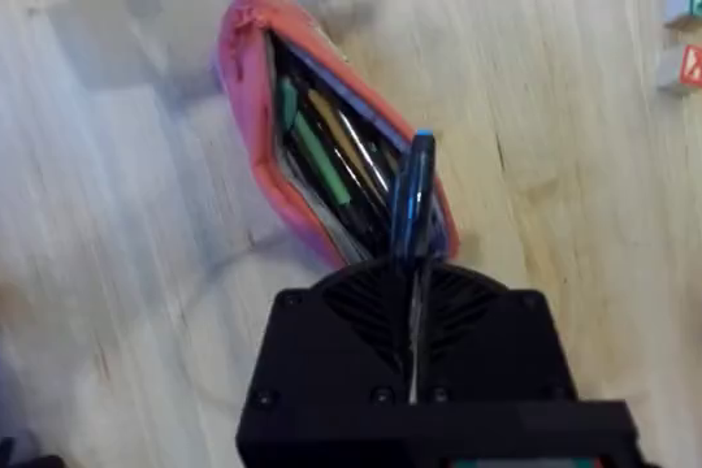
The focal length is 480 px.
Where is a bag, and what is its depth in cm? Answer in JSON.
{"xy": [278, 64], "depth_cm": 30.4}
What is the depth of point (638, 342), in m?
0.430
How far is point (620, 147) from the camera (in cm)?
41.6
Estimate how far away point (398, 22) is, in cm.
37.7
